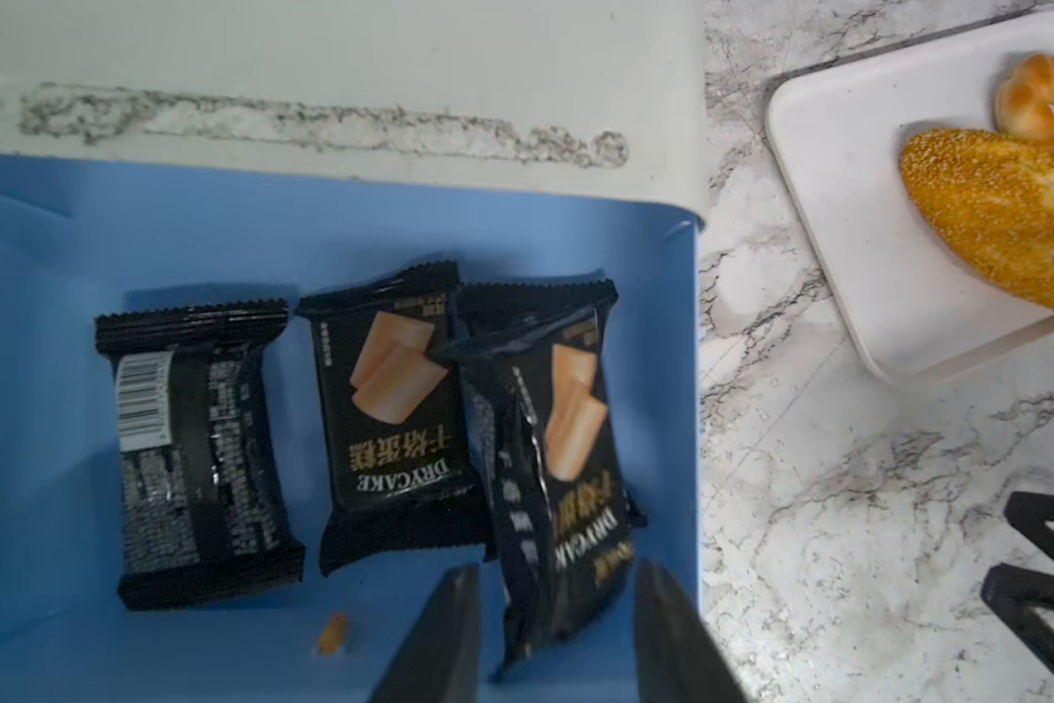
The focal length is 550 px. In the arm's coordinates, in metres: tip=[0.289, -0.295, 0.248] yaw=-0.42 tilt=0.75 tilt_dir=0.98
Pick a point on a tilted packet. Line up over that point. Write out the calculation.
Tilted packet: pixel (514, 462)
Going straight down, the gripper lands at: (519, 546)
Gap right in the image ≈ -0.001 m
Gap up in the image ≈ 0.019 m
Image right, in the arm's axes = (cos(yaw), sin(yaw)) = (cos(-0.42), sin(-0.42)) = (0.913, -0.408)
Image up, in the arm's axes = (-sin(yaw), cos(yaw)) = (0.408, 0.913)
Move = gap right * image right + gap up * image up = -0.001 * (0.913, -0.408) + 0.019 * (0.408, 0.913) = (0.007, 0.018) m
Goal = tip + move = (0.289, -0.295) + (0.007, 0.018) = (0.296, -0.277) m
Length of the move = sqrt(0.007^2 + 0.018^2) = 0.019 m
Lined up already (within 0.02 m)? 0.019 < 0.02, so yes
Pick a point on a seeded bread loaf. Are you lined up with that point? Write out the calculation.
Seeded bread loaf: pixel (1018, 228)
Going straight down, the gripper lands at: (519, 546)
Gap right in the image ≈ 0.331 m
Gap up in the image ≈ 0.144 m
Image right, in the arm's axes = (cos(yaw), sin(yaw)) = (cos(-0.42), sin(-0.42)) = (0.913, -0.408)
Image up, in the arm's axes = (-sin(yaw), cos(yaw)) = (0.408, 0.913)
Move = gap right * image right + gap up * image up = 0.331 * (0.913, -0.408) + 0.144 * (0.408, 0.913) = (0.361, -0.004) m
Goal = tip + move = (0.289, -0.295) + (0.361, -0.004) = (0.650, -0.299) m
Length of the move = sqrt(0.361^2 + (-0.004)^2) = 0.361 m
Lined up (within 0.02 m)? 0.361 >= 0.02, so no
